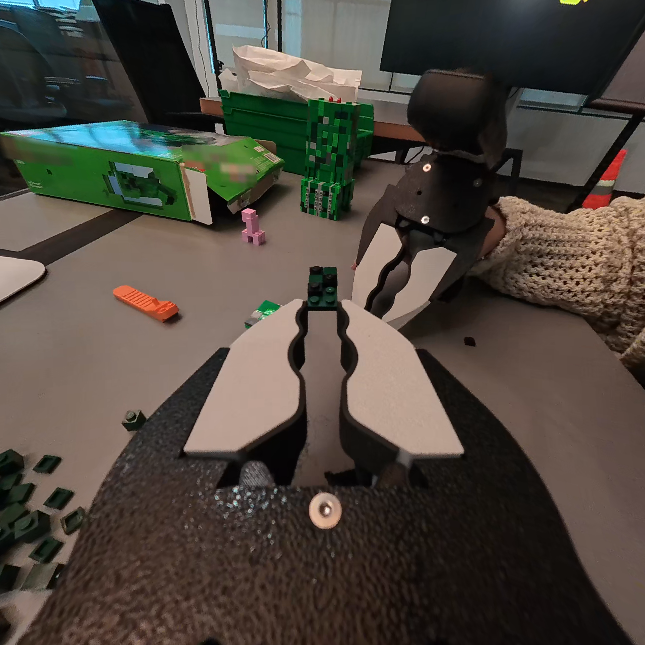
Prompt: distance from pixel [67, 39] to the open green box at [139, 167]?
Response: 4.11 m

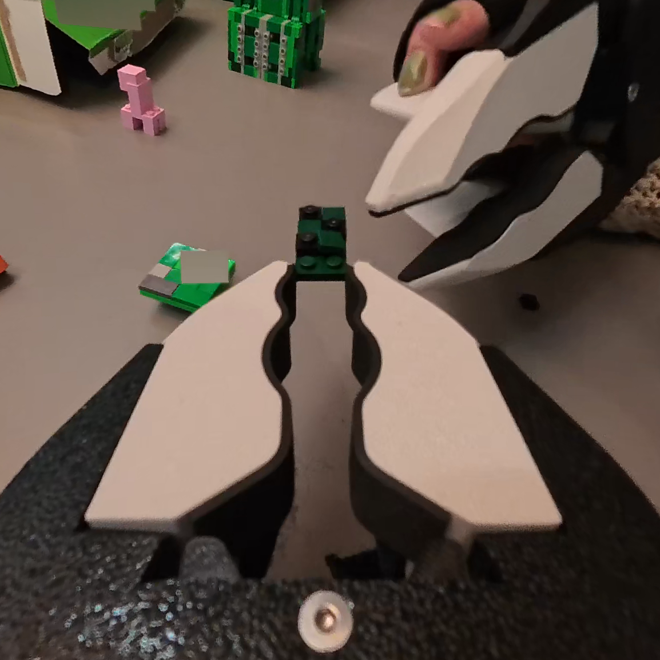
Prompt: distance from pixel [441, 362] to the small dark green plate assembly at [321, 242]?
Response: 0.06 m

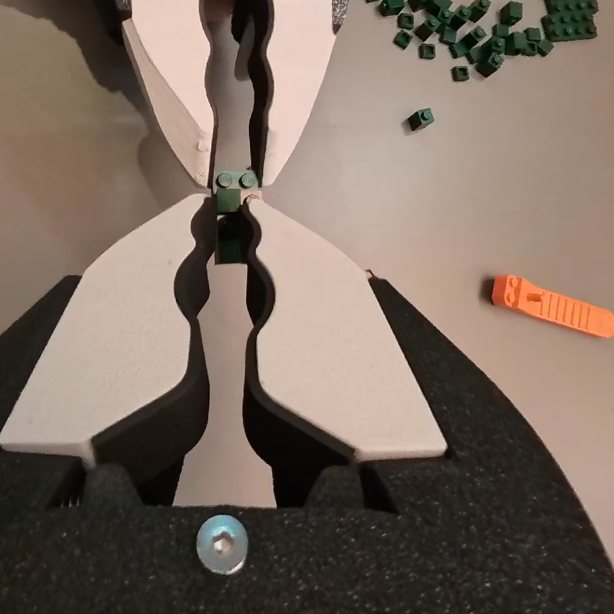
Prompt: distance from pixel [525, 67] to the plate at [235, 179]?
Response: 0.22 m

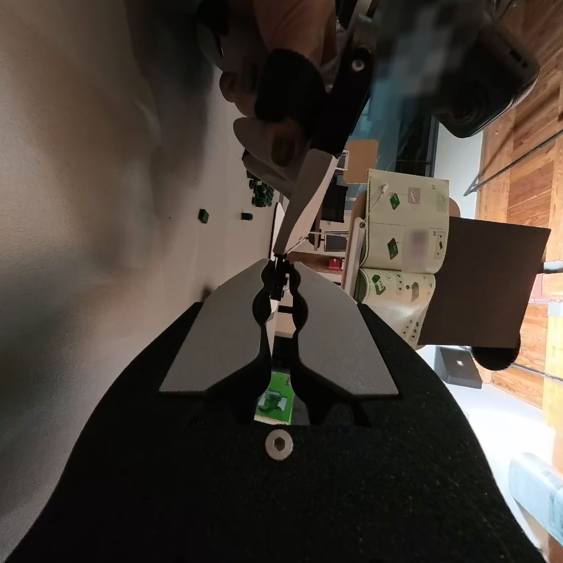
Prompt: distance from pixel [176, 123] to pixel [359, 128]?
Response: 5.22 m

